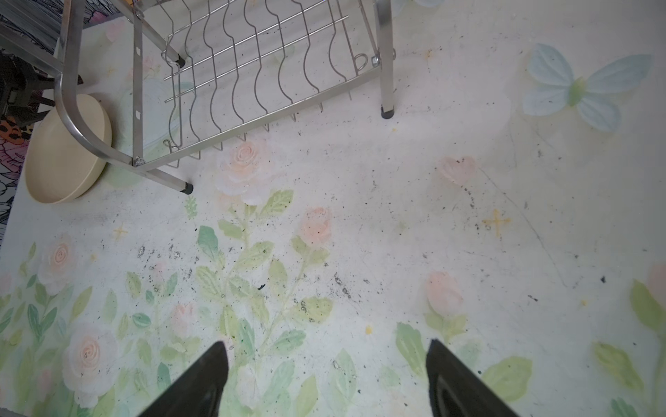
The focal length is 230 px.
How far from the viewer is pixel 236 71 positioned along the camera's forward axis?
14.79 inches

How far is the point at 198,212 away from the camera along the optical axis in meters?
0.346

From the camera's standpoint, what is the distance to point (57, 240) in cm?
41.7

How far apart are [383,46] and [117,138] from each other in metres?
0.483

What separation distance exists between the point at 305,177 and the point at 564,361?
0.315 m

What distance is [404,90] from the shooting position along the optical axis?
0.295 metres

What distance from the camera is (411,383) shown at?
0.238 meters

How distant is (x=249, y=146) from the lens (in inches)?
13.51

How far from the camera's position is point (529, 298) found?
0.225 m

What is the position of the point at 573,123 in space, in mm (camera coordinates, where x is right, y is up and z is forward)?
(256, 94, 241)

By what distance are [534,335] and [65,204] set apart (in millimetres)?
720

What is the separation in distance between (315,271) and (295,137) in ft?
0.571

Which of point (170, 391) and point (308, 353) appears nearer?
point (170, 391)

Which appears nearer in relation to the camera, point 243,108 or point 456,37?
point 456,37

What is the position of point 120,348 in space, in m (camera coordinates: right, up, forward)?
(-0.300, -0.174, 0.339)

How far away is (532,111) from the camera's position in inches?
9.95

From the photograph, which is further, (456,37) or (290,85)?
(290,85)
